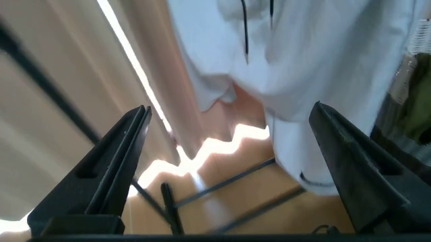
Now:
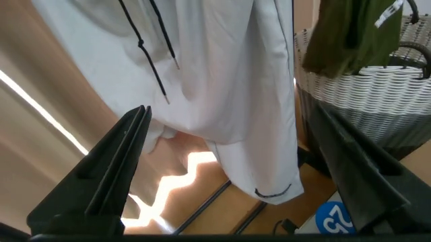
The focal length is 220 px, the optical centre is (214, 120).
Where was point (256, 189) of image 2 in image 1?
[302, 173]
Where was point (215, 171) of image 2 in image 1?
[259, 147]
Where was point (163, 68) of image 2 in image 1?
[253, 27]
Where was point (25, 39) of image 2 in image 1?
out of view
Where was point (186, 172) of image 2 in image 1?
[230, 140]
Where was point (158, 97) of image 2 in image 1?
[239, 55]
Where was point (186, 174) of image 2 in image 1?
[230, 142]
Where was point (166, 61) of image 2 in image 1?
[256, 20]
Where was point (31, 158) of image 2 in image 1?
[111, 88]
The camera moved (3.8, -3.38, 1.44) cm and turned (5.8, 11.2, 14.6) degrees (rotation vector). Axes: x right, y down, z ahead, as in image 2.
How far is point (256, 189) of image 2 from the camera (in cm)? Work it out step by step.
Same point in image 1: (302, 173)
Lens distortion: small
Corrected for the turn = (302, 173) rotated by (-5.8, -11.2, -14.6) degrees = (270, 175)
Parallax in x = 270 - 256 = 14 px
Pixels from centre = 270 - 214 = 56 px
Depth = (focal length * move right - pixels from centre * move ahead) / parallax = (220 * 3.8 - 56 * 1.44) / 14 = (836 - 80.64) / 14 = 755.36 / 14 = 54.0 cm
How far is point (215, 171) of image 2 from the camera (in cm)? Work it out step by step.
Same point in image 1: (259, 147)
Lens distortion: small
Corrected for the turn = (259, 147) rotated by (-5.8, -11.2, -14.6) degrees = (224, 162)
Parallax in x = 224 - 215 = 9 px, too small to triangulate
Estimated depth ~ 94.5 cm
